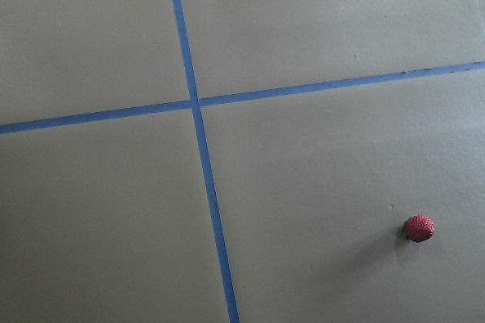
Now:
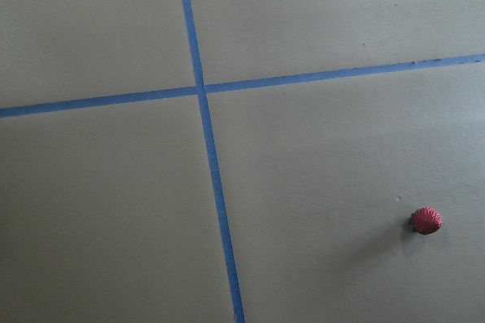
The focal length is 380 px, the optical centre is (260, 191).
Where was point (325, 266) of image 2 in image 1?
[320, 275]
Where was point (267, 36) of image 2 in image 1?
[259, 49]
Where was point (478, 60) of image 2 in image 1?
[468, 69]
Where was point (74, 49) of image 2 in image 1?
[71, 66]
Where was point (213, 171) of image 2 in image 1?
[207, 183]
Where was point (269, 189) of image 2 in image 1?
[263, 199]
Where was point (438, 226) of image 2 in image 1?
[431, 233]
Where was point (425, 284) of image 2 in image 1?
[419, 292]
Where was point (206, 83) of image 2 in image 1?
[200, 97]
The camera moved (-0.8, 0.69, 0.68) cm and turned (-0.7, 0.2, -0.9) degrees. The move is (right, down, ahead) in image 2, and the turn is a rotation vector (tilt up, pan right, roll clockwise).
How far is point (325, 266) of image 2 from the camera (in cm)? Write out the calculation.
Match in image 1: (320, 275)
Lens distortion: small
Corrected for the turn = (320, 275) rotated by (0.7, -0.2, 0.9) degrees = (317, 271)
Parallax in x = 317 − 325 = -8 px, too small to triangulate
Depth by eye ≈ 42.1 cm
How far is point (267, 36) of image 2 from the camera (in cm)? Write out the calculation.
Match in image 1: (259, 49)
Lens distortion: small
Corrected for the turn = (259, 49) rotated by (0.7, -0.2, 0.9) degrees = (260, 44)
Parallax in y = 44 − 36 = 8 px, too small to triangulate
Depth by eye ≈ 44.8 cm
